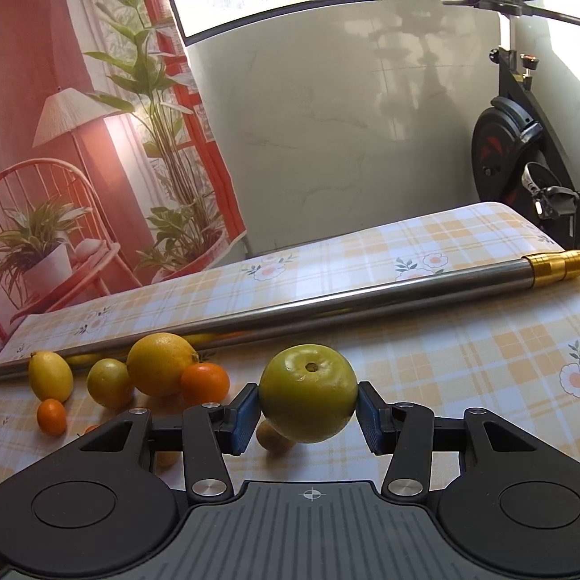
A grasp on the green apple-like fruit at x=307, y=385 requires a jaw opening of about 3.9 centimeters.
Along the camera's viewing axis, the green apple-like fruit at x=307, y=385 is 12.1 centimeters out.
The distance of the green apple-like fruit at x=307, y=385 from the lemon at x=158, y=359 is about 16.9 centimeters.
